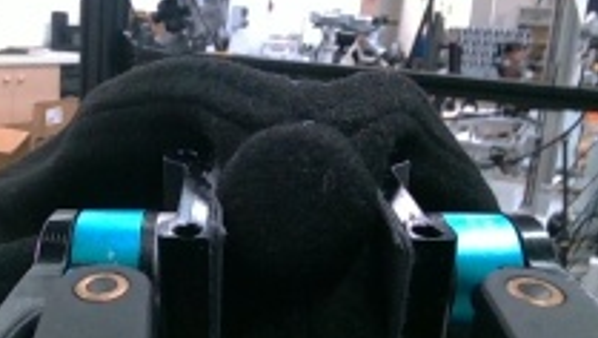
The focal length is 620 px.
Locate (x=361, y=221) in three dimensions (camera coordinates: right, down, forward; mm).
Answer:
(9, 8, 91)

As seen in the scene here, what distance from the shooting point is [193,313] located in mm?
81

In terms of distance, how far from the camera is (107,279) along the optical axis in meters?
0.07

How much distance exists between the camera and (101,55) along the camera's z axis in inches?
50.93

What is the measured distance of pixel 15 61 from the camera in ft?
10.18

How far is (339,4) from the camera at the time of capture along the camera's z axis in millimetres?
5377

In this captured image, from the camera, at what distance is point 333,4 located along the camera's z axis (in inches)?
211.70

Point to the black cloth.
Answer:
(301, 176)

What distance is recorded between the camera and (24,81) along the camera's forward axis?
317.7 centimetres

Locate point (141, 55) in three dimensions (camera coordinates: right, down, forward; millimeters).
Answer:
(-339, -242, 1295)

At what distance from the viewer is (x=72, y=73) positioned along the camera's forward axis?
11.678 ft
